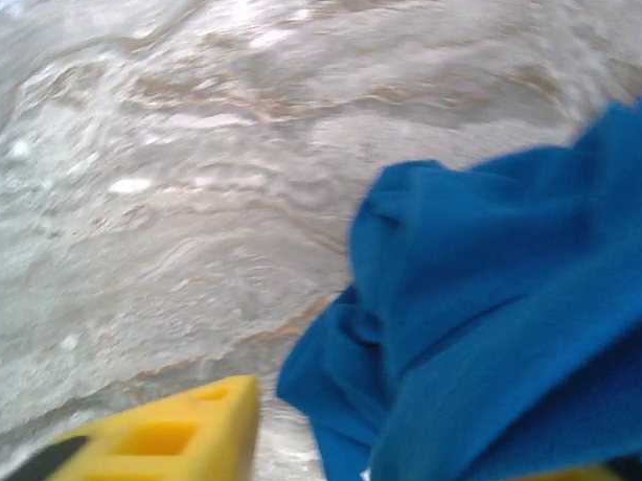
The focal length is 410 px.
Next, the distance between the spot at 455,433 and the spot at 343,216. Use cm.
20.4 centimeters
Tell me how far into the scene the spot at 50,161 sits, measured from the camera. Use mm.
320 millimeters
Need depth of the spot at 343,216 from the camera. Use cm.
26.2 centimeters
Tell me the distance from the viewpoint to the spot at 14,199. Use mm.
314 millimeters
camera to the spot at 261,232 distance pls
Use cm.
26.9 centimeters
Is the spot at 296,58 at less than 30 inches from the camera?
yep
